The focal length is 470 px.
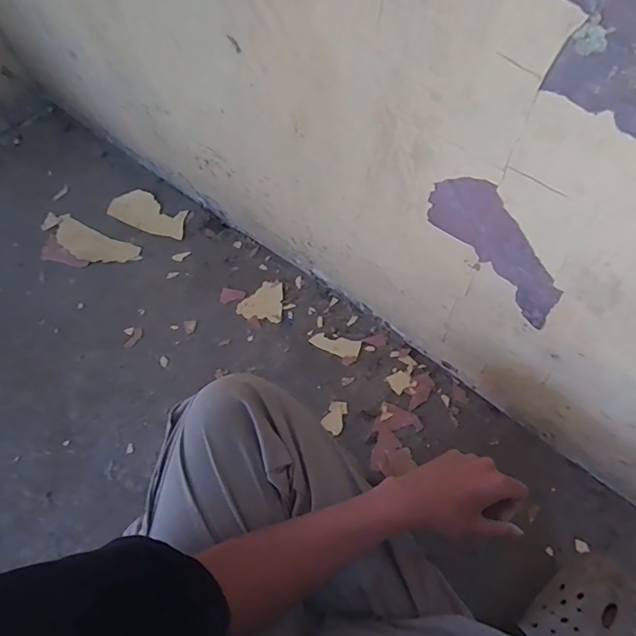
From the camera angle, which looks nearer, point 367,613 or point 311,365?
point 367,613

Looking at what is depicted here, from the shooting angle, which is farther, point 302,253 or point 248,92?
point 302,253

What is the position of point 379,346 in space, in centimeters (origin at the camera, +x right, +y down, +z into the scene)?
(10.2, 4.7, 77.7)

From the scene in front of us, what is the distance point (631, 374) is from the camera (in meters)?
0.46

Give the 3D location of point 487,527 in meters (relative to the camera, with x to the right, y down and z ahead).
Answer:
(0.180, 0.222, 0.499)

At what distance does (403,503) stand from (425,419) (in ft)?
0.84

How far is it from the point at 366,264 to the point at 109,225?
0.61 metres

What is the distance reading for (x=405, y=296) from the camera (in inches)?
25.63

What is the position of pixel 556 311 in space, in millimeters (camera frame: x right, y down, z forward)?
(236, -6, 465)

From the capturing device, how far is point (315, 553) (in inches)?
18.02

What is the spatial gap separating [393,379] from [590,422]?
27.8 cm

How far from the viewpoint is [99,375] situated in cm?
82.0

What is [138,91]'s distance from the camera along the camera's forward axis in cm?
75.1

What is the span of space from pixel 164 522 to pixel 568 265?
0.47 metres

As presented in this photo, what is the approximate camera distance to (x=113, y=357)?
2.740 feet

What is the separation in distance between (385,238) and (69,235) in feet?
2.35

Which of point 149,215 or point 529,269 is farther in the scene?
point 149,215

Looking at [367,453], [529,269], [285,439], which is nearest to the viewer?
[529,269]

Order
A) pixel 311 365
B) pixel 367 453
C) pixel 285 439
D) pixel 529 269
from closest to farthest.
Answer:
pixel 529 269
pixel 285 439
pixel 367 453
pixel 311 365

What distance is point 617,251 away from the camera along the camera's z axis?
361mm

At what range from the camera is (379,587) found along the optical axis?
523 mm

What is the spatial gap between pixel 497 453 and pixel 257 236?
0.55m

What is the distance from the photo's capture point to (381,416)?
0.73m
